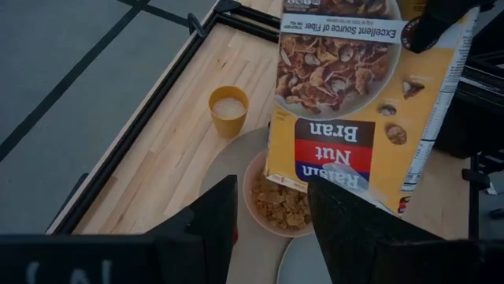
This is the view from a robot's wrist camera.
Of the bowl @ [256, 166] and the box @ [365, 91], which is closer to the fingertips on the gripper?
Answer:
box
To put the box @ [365, 91] where the small orange cup is, should it go right or left in the photo?
Answer:
left
How does the small orange cup compare with the box @ [365, 91] in distance from the camera? Answer closer or farther.
Answer:
farther
